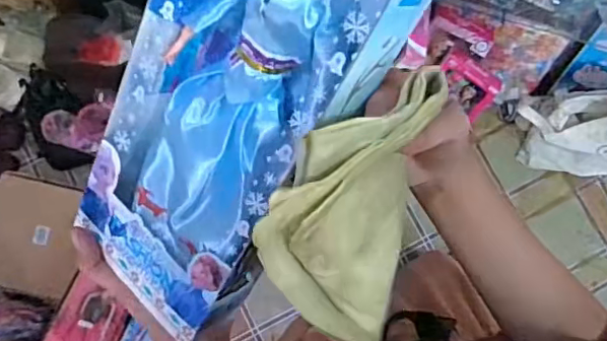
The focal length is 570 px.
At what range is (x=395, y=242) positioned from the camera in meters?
0.364

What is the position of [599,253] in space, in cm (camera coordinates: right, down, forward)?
(74.3, 20.7, 135.2)

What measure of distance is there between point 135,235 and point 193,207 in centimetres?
5.4

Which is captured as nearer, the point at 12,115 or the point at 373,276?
the point at 373,276

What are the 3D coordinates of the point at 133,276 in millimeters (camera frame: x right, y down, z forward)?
(-112, 71, 385)

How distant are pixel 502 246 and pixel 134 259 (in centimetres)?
25.4

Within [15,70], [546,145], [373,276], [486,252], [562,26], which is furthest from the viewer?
[15,70]

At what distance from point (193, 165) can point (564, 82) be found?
47.02 inches

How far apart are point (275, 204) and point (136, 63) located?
0.139 m

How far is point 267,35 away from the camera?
0.974 ft

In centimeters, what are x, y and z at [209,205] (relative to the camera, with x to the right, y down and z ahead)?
(-5.5, 2.1, 34.1)

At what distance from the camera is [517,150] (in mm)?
1420

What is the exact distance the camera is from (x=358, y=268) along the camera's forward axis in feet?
1.130

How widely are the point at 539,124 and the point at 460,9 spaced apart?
342 millimetres

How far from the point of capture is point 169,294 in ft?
1.205

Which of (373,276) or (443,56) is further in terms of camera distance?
(443,56)

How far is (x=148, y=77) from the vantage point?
0.342 meters

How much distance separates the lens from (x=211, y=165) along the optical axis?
13.09 inches

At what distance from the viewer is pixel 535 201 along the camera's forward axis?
1432 millimetres

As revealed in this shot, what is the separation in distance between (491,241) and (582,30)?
3.024 feet

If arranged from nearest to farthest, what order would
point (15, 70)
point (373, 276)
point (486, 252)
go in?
point (373, 276) < point (486, 252) < point (15, 70)

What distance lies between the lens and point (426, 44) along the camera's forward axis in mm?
1224

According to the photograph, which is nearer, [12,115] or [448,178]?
[448,178]
